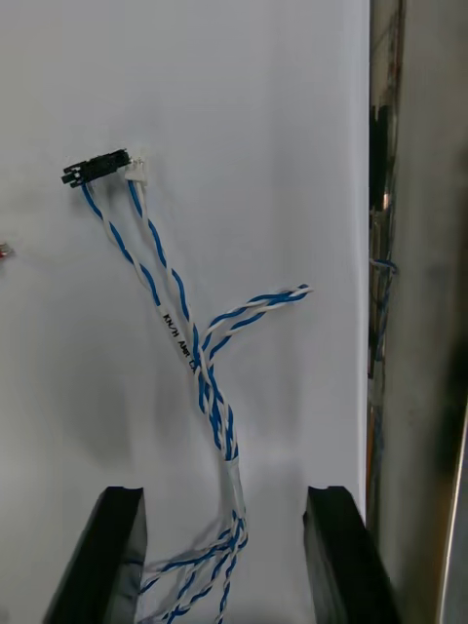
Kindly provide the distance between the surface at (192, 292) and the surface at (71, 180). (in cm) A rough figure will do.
It's about 4 centimeters.
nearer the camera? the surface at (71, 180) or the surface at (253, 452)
That would be the surface at (71, 180).
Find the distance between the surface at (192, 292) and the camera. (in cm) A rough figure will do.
Roughly 10 centimeters from the viewpoint.
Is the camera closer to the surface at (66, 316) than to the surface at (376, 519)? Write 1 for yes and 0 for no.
1
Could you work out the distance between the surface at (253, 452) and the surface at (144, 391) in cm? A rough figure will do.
~4 centimeters
